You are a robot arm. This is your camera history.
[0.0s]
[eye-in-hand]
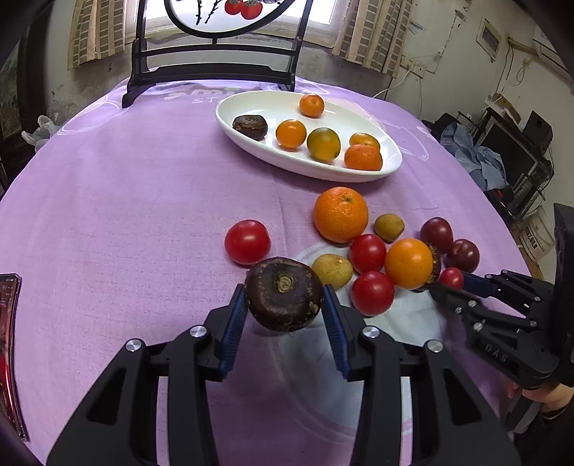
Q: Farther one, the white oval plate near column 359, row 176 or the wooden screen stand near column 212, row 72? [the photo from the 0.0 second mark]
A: The wooden screen stand
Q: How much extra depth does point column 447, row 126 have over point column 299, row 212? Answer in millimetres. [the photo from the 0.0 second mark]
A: About 624 mm
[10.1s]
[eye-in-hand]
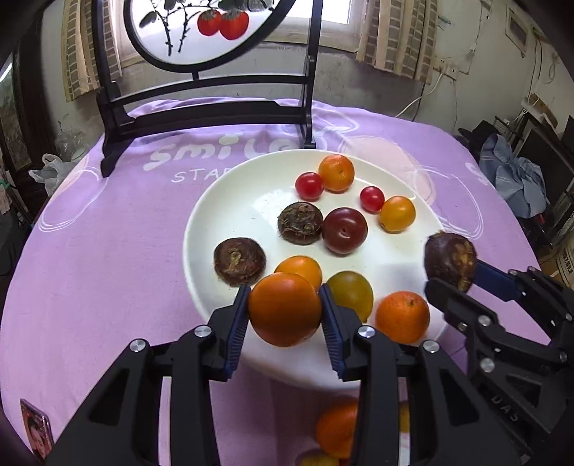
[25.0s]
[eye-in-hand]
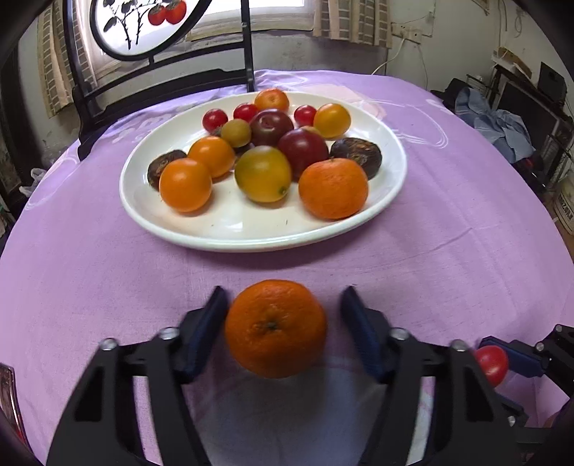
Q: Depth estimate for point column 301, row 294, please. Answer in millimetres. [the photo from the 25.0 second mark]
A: About 89 mm
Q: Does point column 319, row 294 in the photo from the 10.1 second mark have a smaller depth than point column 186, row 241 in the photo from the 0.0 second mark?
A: Yes
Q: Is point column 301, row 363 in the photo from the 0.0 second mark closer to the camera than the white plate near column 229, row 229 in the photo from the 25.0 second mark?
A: Yes
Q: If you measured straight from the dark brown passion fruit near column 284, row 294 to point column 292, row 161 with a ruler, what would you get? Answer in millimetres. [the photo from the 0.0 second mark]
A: About 122 mm
